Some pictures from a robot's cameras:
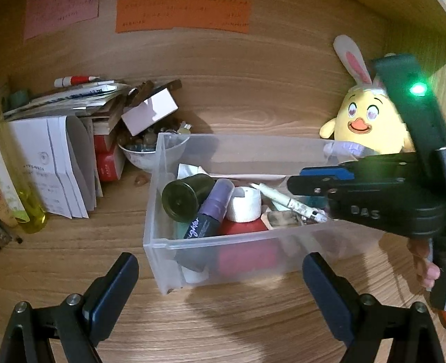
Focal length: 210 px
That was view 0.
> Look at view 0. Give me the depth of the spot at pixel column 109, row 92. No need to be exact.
20 cm
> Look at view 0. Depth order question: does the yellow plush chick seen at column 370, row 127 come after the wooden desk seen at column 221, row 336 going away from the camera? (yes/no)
Yes
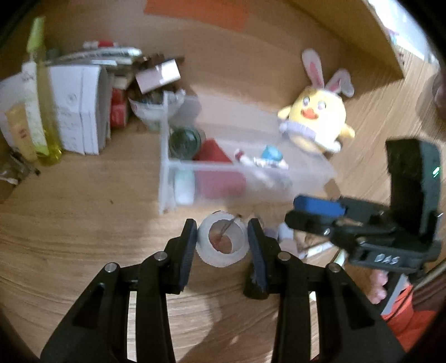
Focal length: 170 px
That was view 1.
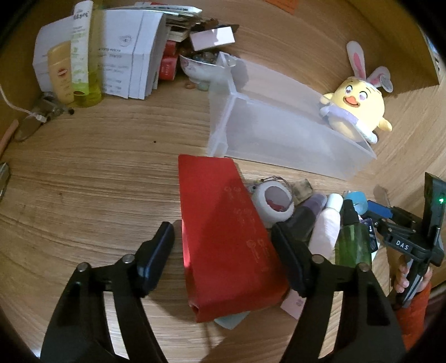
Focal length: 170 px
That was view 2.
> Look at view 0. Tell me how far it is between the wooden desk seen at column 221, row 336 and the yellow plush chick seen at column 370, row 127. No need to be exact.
36 cm
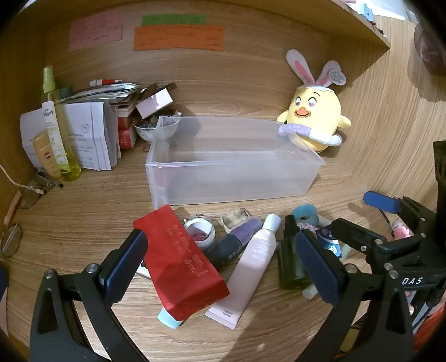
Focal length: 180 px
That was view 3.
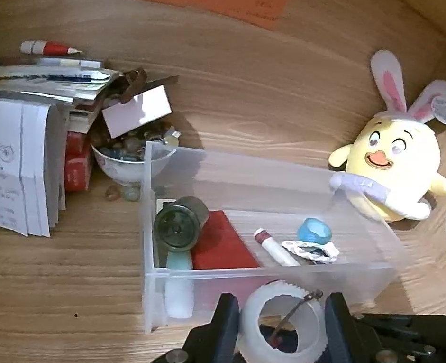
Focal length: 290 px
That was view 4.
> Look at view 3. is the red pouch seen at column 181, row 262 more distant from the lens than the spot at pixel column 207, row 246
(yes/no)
No
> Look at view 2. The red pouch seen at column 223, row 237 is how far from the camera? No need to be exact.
10 cm
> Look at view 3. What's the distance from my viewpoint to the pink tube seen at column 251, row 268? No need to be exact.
17 cm
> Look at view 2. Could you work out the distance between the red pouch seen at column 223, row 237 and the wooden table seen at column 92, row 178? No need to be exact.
13 cm
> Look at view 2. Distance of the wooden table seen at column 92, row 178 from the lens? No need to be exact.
12 cm
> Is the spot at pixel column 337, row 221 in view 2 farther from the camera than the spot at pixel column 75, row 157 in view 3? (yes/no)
No
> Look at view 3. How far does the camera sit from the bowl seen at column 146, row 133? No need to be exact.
32 cm
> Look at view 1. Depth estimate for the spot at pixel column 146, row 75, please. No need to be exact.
22 cm
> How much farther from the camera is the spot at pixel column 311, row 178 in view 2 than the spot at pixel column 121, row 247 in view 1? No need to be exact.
8 cm
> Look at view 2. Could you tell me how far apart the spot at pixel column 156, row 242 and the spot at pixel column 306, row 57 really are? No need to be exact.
46 cm
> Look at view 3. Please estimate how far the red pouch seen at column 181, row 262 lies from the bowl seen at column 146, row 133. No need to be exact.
27 cm
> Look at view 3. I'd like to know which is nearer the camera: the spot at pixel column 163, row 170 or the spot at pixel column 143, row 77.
The spot at pixel column 163, row 170
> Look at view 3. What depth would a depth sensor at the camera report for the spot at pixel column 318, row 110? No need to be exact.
34 cm
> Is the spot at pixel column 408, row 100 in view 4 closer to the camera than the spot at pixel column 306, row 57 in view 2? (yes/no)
No
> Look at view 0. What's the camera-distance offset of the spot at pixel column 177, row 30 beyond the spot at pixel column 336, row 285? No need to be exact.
19 cm
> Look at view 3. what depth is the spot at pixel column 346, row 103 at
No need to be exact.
36 cm
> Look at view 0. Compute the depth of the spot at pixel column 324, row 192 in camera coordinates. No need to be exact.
15 cm
